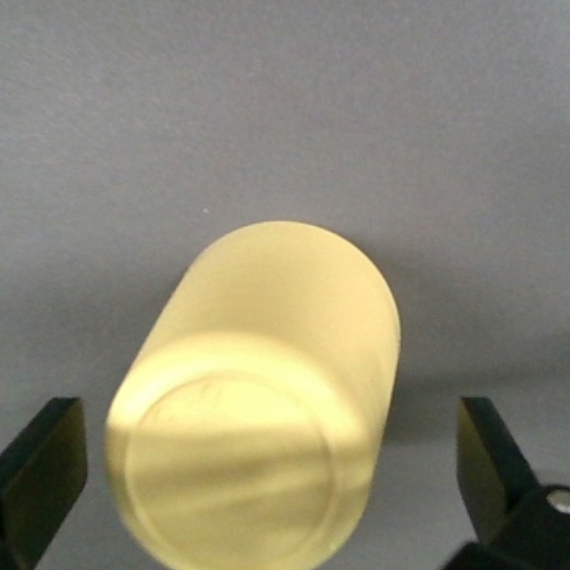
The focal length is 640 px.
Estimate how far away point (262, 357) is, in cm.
12.3
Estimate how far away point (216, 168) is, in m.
0.20
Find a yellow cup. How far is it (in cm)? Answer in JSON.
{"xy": [250, 406], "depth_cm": 12.3}
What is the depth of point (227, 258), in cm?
17.6
